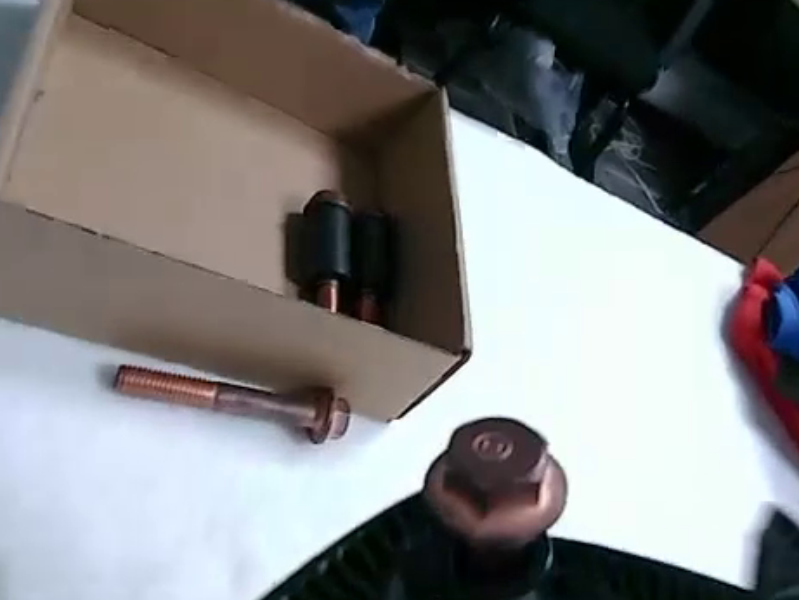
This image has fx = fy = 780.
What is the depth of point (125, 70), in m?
0.31
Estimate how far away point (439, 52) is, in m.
1.80
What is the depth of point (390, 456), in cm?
29.8
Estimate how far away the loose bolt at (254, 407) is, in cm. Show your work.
Real size ≈ 7.4 cm
Opposite edges: (117, 391), (349, 419)
Size in pixels = √((349 − 117)² + (419 − 391)²) = 234 px
Distance from the camera = focal length × real size ÷ size in pixels = 780 × 7.4 ÷ 234 = 24.7 cm
